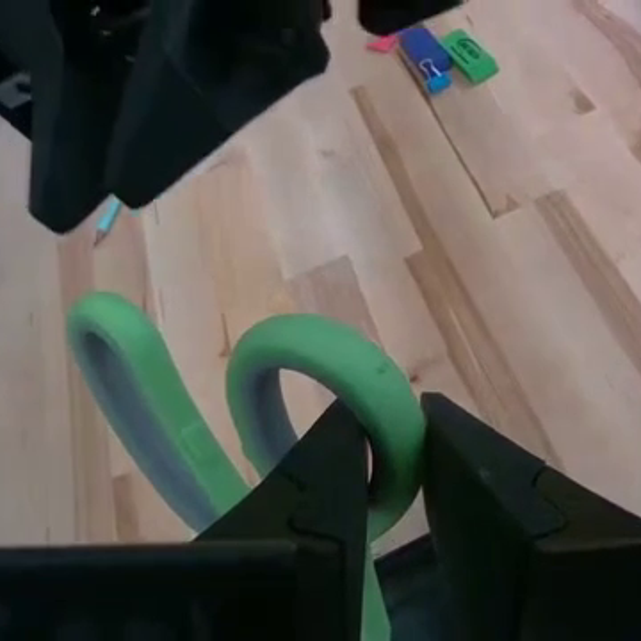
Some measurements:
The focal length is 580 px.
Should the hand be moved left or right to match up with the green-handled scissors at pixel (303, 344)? That's left.
